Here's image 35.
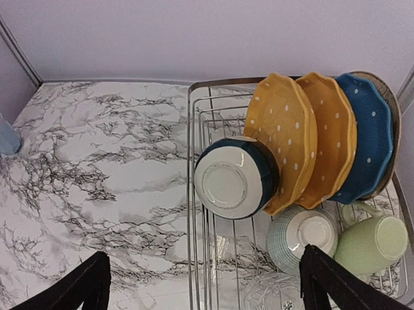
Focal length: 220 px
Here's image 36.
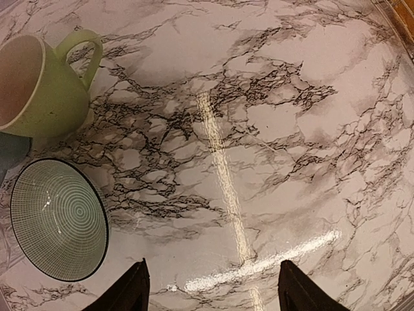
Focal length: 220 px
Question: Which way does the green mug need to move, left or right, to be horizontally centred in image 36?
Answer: right

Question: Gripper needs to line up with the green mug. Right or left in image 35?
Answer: right

